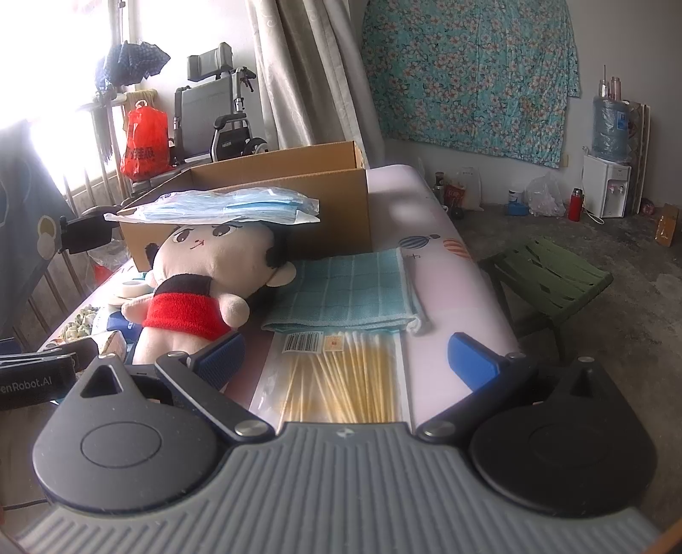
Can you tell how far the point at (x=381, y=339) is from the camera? 0.284 meters
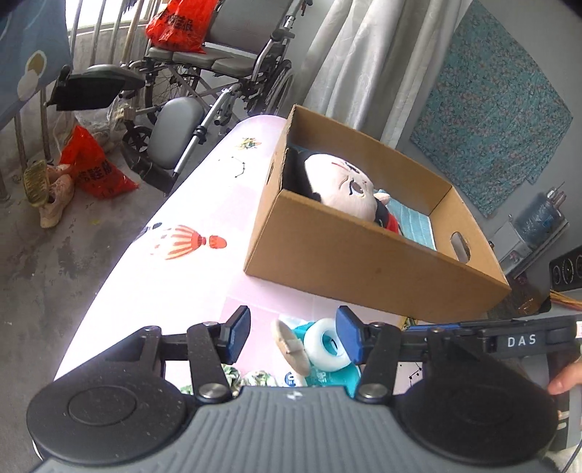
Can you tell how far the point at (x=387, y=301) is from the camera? 0.299 meters
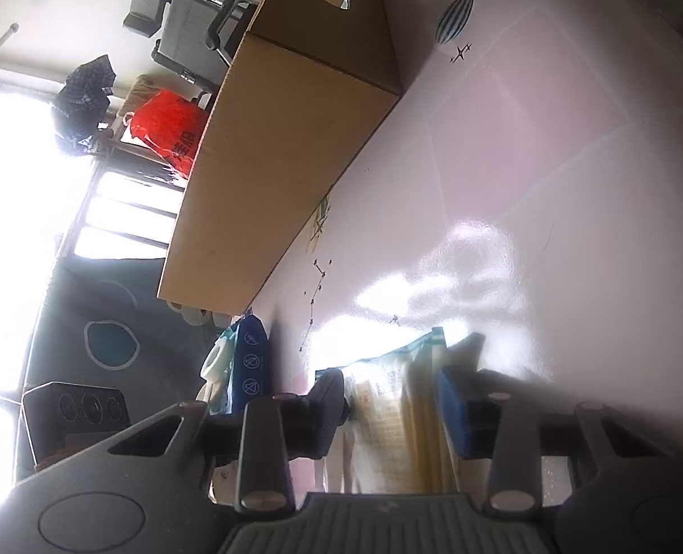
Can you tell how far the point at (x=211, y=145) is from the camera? 0.314 meters
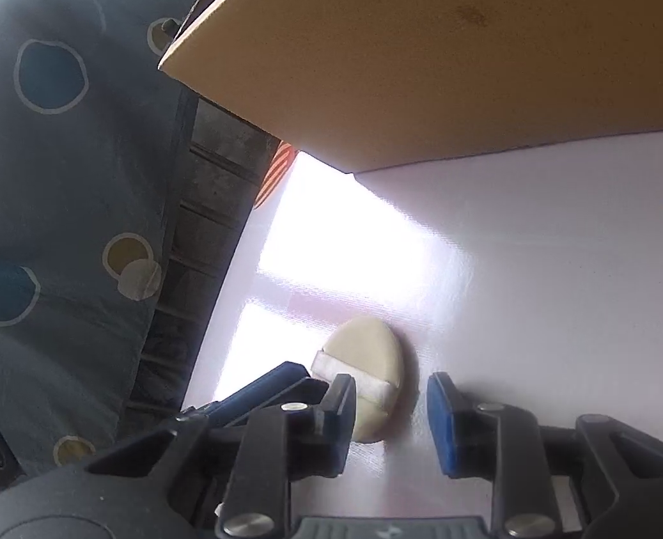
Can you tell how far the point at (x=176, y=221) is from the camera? 1.429 meters
